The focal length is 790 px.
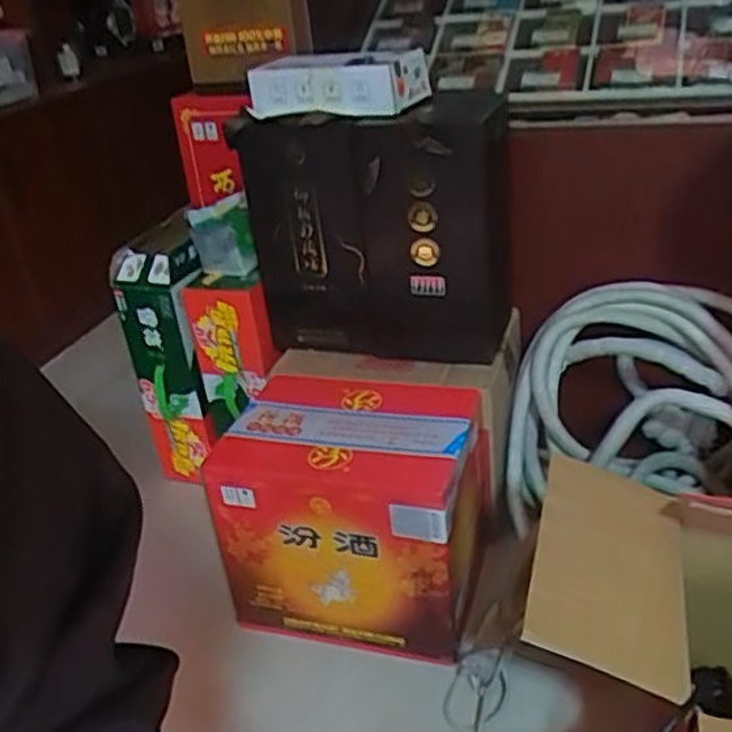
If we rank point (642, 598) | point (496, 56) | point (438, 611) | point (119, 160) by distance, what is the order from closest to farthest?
point (642, 598) < point (438, 611) < point (496, 56) < point (119, 160)

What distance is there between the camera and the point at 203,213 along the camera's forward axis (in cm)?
121.3

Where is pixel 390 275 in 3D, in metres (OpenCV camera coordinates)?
(0.036, -0.135, 1.164)

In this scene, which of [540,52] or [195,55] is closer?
[540,52]

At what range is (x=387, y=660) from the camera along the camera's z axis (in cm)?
107.4

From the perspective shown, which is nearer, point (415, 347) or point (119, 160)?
point (415, 347)

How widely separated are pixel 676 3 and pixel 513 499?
0.74m

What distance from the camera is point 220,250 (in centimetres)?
118.0

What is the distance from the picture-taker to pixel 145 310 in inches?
48.69

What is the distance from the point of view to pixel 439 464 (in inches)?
37.52

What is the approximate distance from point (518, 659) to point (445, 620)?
0.353ft

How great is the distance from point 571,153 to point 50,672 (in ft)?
3.23

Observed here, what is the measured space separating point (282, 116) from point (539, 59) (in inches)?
14.81

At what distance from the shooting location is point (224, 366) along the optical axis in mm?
1243

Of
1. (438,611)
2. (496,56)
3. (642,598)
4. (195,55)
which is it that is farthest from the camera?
(195,55)

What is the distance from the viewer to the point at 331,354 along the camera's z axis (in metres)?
1.19

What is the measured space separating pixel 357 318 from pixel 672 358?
0.47m

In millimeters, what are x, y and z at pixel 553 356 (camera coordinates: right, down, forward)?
(277, -14, 1160)

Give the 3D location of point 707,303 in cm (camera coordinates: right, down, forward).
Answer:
(49.7, -9.0, 114.1)

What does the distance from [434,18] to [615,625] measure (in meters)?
0.92

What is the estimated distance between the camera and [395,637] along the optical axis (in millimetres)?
1048

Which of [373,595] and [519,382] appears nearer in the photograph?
[373,595]

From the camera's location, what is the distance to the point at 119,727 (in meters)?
0.29
